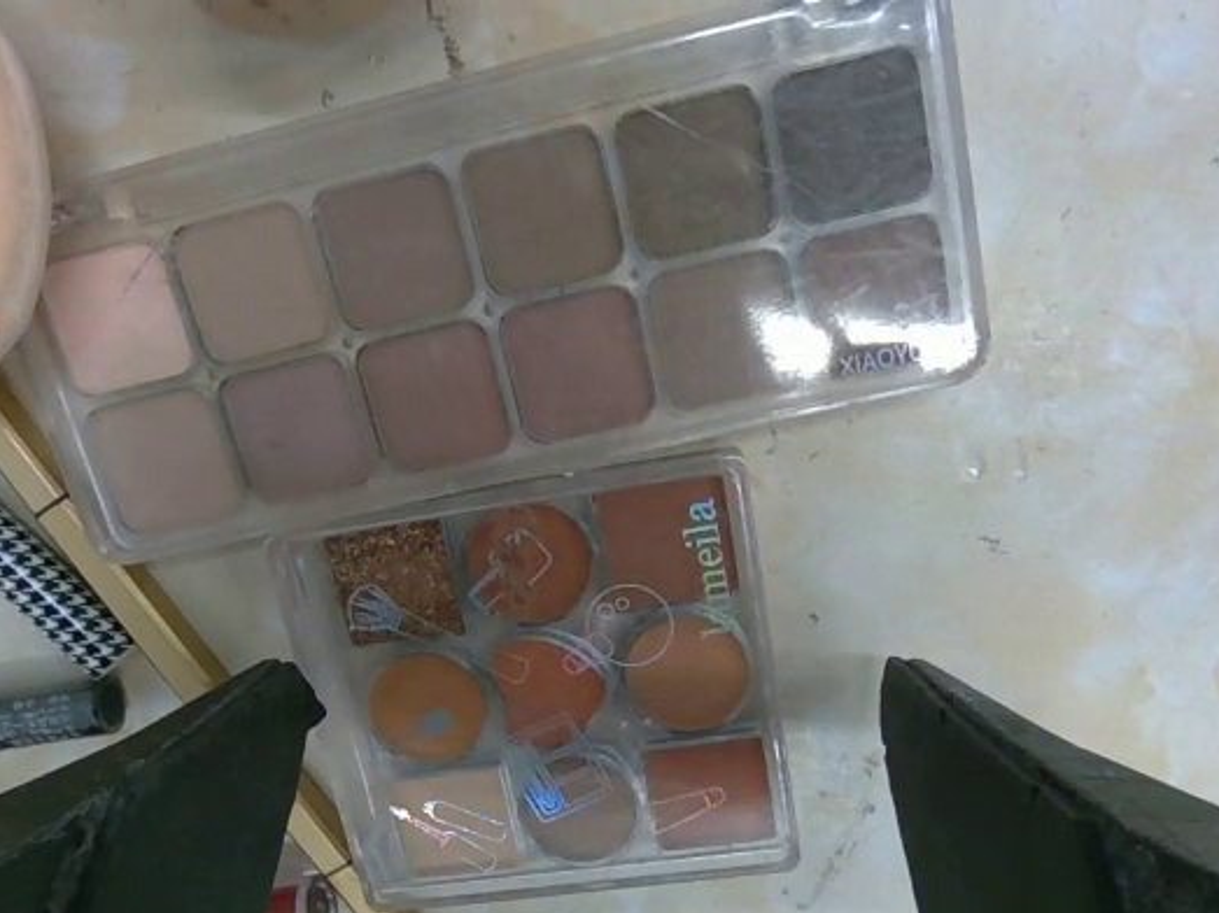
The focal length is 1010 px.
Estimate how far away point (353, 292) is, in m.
0.144
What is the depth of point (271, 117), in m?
0.139
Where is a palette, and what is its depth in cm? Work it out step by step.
Pixel: (590, 257)
Opposite edges: (35, 385), (965, 165)
Span in pixels = √((965 - 35)² + (385 - 165)²) = 956 px
Actual span ≈ 13.8 cm
Depth = focal length · actual span / span in pixels = 1010 · 13.8 / 956 = 14.6 cm
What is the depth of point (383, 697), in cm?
16.2
